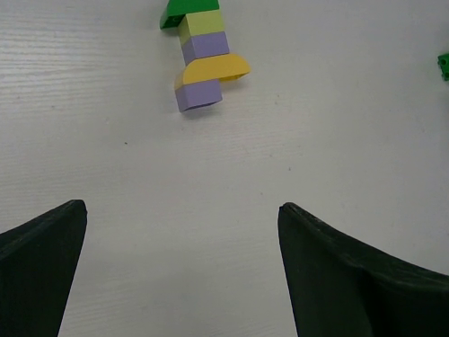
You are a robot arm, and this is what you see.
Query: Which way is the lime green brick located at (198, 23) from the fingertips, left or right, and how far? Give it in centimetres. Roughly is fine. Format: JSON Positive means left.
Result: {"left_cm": -1}
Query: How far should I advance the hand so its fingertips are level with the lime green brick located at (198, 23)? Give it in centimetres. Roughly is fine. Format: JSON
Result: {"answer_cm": 20}
